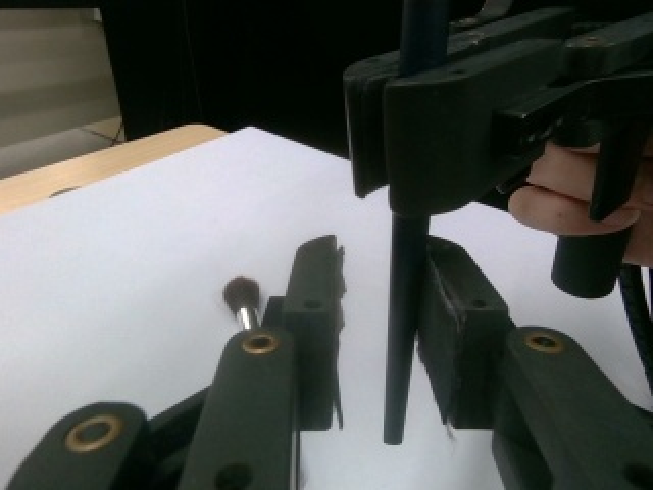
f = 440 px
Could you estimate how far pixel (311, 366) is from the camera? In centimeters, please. 7.9 centimeters
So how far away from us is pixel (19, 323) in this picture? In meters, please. 0.278 meters
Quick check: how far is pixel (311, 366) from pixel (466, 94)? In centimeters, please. 5.2 centimeters
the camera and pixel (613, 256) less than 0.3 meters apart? yes
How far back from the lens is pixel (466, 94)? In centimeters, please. 6.7 centimeters
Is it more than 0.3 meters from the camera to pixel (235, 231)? yes
